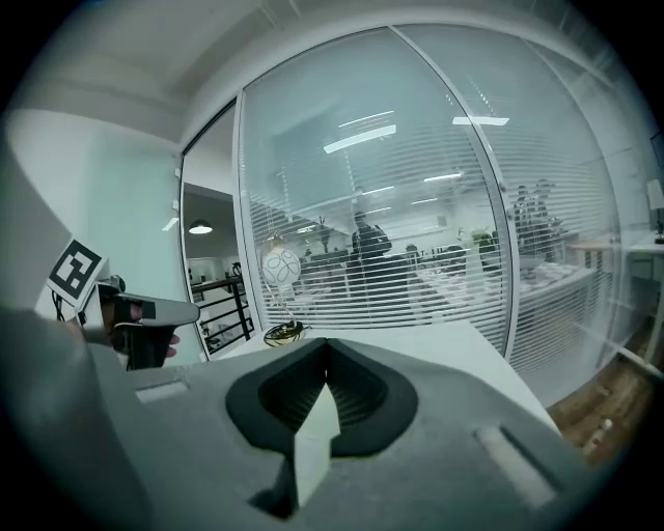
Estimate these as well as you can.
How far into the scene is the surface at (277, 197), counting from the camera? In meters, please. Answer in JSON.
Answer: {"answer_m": 0.633}
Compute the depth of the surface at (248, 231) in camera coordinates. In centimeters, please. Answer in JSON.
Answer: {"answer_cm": 69.3}
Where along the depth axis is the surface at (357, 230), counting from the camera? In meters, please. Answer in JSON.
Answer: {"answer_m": 0.534}
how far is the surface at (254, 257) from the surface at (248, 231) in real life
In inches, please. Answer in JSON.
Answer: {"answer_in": 5.1}
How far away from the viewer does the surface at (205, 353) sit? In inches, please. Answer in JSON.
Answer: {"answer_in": 42.5}
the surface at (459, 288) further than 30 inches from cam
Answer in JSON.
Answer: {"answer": false}
